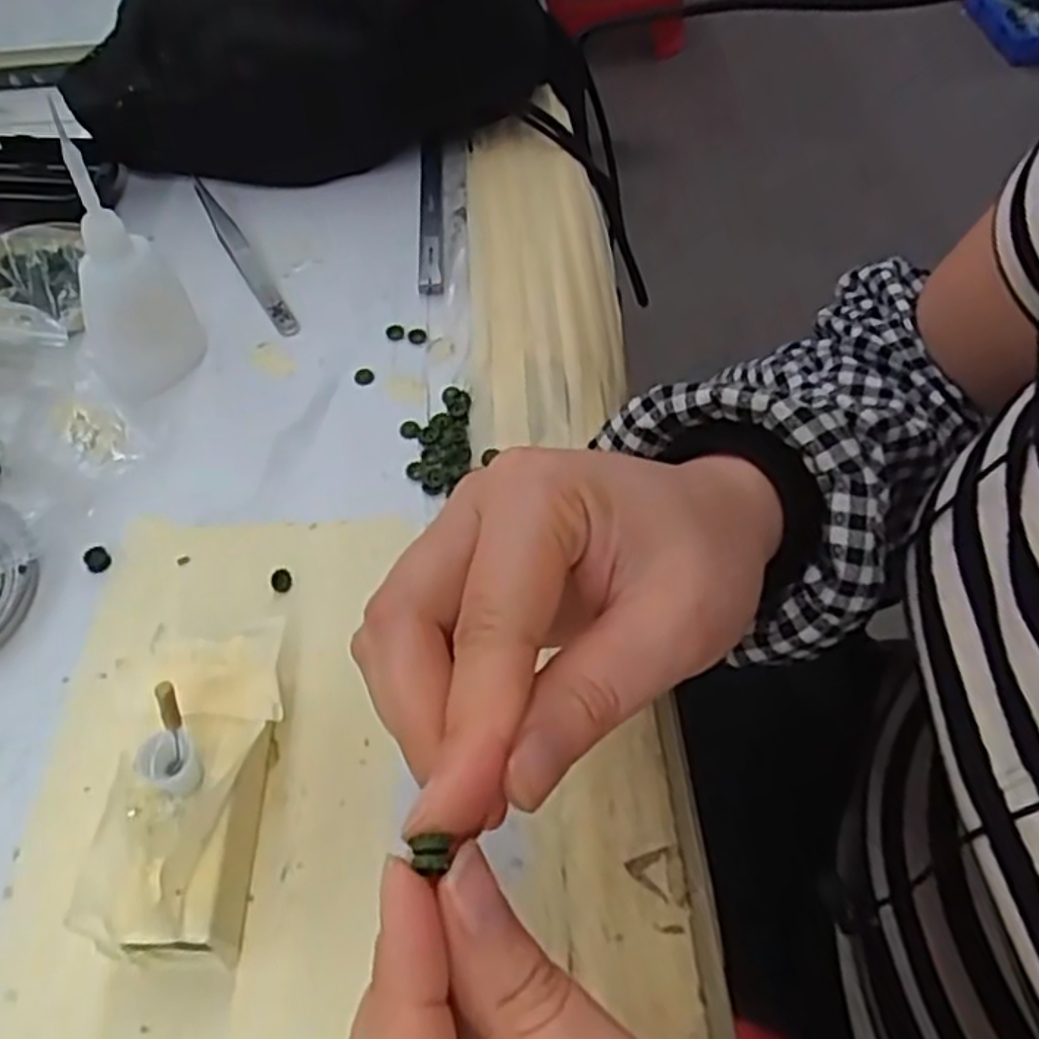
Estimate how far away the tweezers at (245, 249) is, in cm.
43.1
